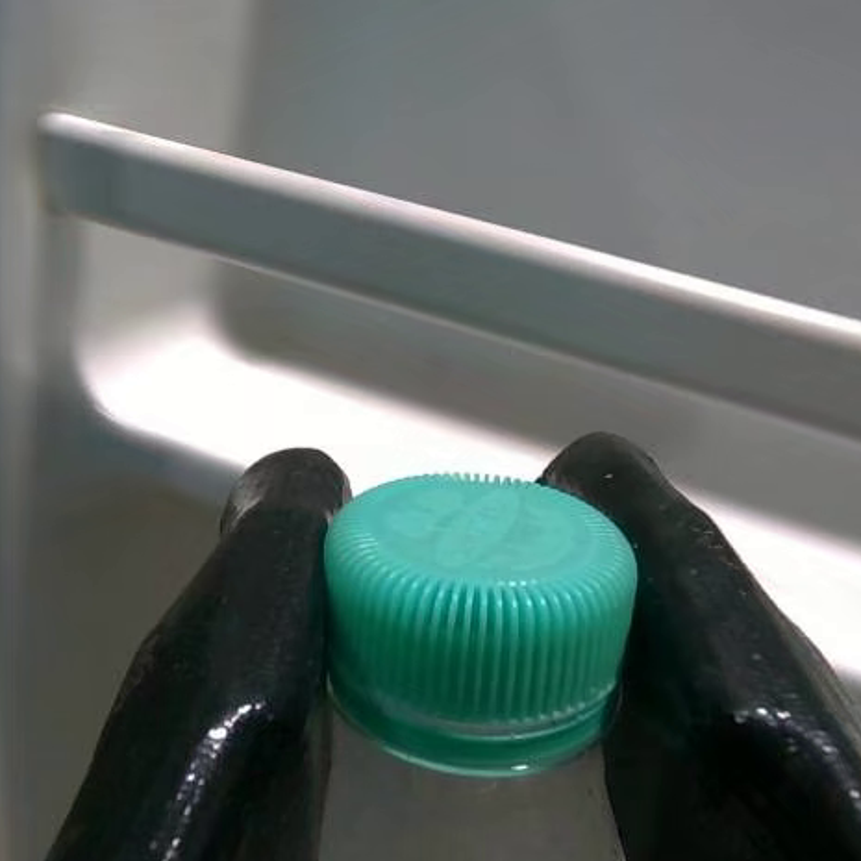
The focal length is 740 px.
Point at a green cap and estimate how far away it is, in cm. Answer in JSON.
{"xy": [478, 602], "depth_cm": 6.1}
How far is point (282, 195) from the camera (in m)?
0.120
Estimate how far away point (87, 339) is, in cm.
13.7
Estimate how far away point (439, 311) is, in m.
0.122
